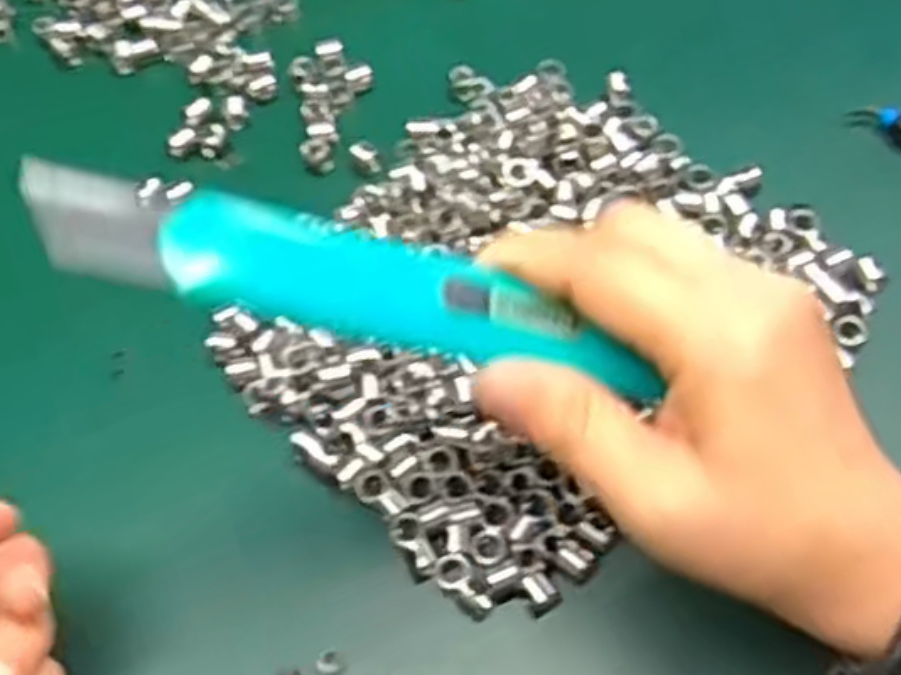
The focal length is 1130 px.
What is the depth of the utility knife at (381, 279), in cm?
25.1
